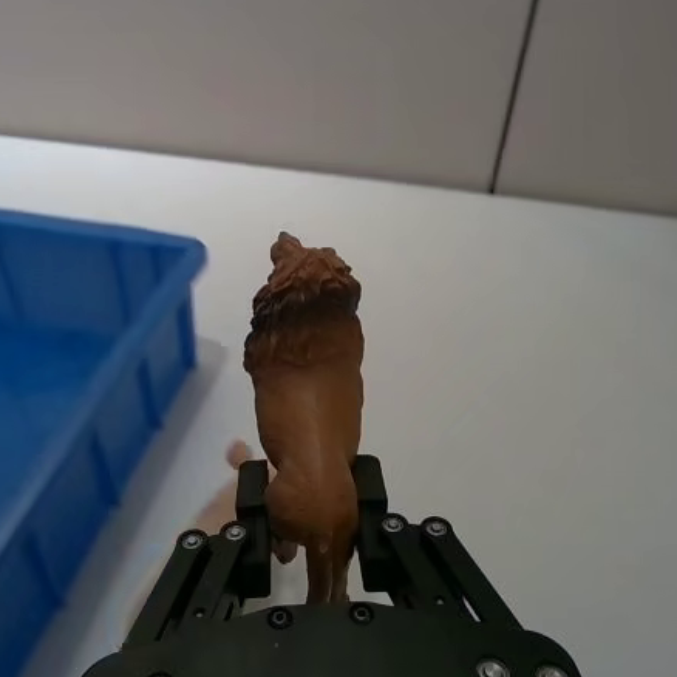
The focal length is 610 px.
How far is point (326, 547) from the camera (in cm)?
14.9
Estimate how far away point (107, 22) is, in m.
0.53
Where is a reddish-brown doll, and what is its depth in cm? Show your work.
Pixel: (303, 399)
Edges: (255, 416), (360, 418)
Size in pixels = sqrt((360 - 255)^2 + (418 - 416)^2) = 105 px
Actual size ≈ 2.8 cm
Distance from the camera = focal length * actual size / size in pixels = 610 * 2.8 / 105 = 16.3 cm
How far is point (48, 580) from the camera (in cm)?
21.7
